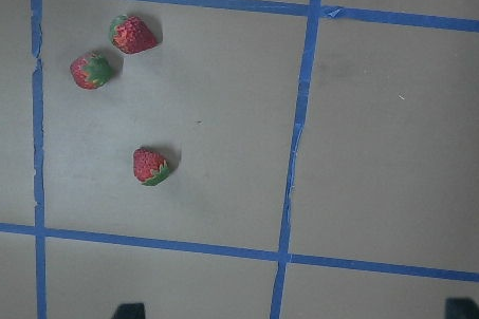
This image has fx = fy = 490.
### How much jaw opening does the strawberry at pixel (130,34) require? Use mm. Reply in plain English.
I'd say 34 mm.

